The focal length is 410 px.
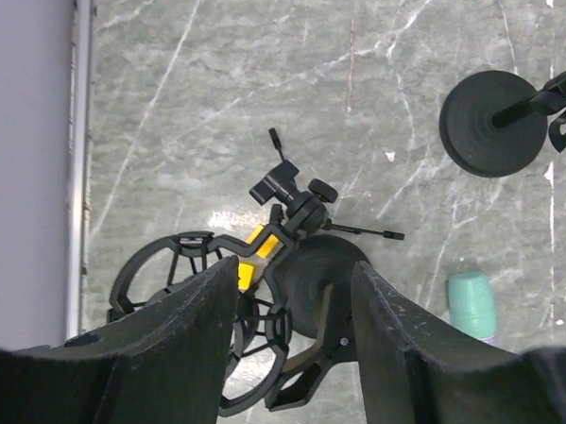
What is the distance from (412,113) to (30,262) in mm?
423

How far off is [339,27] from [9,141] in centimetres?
34.8

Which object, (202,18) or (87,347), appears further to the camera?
(202,18)

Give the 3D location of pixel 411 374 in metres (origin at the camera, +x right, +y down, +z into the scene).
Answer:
(0.019, 0.025, 0.060)

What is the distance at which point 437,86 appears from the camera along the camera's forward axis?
438mm

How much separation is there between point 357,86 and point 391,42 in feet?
0.20

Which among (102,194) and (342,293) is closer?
(342,293)

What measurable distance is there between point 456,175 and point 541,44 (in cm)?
17.6

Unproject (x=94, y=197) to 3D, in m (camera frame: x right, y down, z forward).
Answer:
(-0.201, -0.015, 0.453)

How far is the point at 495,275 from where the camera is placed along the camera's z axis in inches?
16.74

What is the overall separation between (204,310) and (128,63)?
0.43m

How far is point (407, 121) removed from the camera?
0.44 meters

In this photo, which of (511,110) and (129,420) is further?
(511,110)

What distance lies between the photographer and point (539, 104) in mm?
291

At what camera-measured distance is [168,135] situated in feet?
1.48

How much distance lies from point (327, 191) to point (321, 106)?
19.0 centimetres

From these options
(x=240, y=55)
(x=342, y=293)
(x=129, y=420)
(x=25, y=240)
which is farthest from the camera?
(x=240, y=55)

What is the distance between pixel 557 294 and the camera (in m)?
0.42

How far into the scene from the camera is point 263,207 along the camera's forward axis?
442 mm

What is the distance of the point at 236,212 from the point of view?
44.4cm

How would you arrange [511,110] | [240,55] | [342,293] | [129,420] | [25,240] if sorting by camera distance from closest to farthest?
[129,420] < [342,293] < [511,110] < [25,240] < [240,55]

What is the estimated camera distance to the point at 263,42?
17.76 inches

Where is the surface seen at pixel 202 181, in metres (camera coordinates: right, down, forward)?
(-0.085, -0.032, 0.447)
